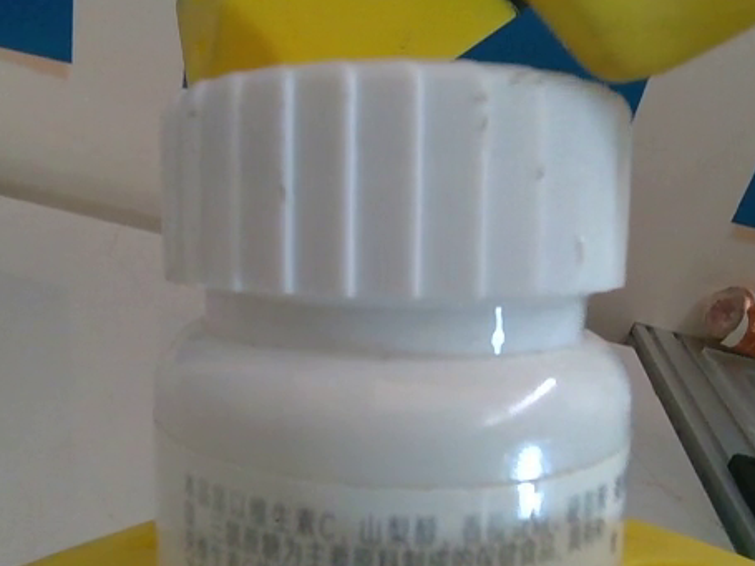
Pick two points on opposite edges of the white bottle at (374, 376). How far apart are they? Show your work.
True span ≈ 4.1 cm
Edge pixels: (160, 376), (623, 376)
Apparent span = 623 − 160 = 463 px
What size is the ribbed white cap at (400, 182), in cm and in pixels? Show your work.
True span ≈ 4.0 cm
Edge pixels: (165, 182), (628, 182)
Apparent span = 628 − 165 = 463 px
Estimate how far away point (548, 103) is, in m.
0.046
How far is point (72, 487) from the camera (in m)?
0.334
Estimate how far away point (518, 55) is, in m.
0.578
